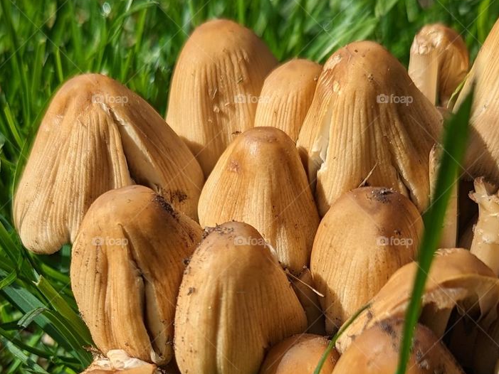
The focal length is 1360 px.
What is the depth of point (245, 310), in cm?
25.4
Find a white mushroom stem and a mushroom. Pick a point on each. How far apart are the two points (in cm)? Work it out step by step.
White mushroom stem: at (495, 218), depth ≈ 25.3 cm
Mushroom: at (96, 161), depth ≈ 28.3 cm
Gap in the image plane ≈ 7.8 cm
Depth gap = 28.3 − 25.3 = 3.0 cm
Total distance = √(gap in the image plane² + depth gap²) = √(7.8² + 3.0²) = 8.4 cm
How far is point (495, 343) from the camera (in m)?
0.252
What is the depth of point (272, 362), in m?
0.259
